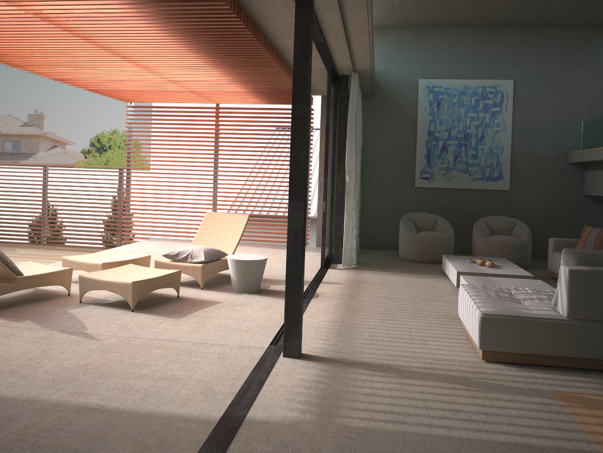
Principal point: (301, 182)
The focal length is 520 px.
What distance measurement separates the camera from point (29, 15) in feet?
16.3

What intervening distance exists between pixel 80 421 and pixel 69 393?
40cm

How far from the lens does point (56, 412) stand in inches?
113

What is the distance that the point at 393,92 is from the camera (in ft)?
32.9

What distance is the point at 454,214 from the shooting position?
986 cm

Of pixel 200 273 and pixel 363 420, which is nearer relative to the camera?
pixel 363 420

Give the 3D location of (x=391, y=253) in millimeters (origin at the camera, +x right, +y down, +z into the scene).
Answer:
(1651, 1296, 9569)

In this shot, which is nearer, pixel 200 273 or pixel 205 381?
pixel 205 381

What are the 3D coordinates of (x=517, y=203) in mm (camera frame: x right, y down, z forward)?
(4029, 391, 9688)

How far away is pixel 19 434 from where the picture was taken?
103 inches

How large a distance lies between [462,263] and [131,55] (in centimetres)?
509

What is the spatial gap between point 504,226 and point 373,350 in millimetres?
5526

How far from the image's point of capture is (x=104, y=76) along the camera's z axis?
795 cm

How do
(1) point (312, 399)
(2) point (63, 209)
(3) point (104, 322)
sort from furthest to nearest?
(2) point (63, 209), (3) point (104, 322), (1) point (312, 399)

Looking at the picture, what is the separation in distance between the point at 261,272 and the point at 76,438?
11.5ft

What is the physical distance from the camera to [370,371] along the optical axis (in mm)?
3608

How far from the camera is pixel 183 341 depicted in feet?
13.7

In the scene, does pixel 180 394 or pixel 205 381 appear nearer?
pixel 180 394

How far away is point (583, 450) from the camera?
2624mm

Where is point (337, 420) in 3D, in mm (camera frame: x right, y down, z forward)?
(195, 1302, 2850)

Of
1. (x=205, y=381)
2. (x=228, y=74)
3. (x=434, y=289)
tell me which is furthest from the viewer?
(x=228, y=74)

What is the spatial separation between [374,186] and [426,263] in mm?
2089

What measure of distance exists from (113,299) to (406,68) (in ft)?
22.8
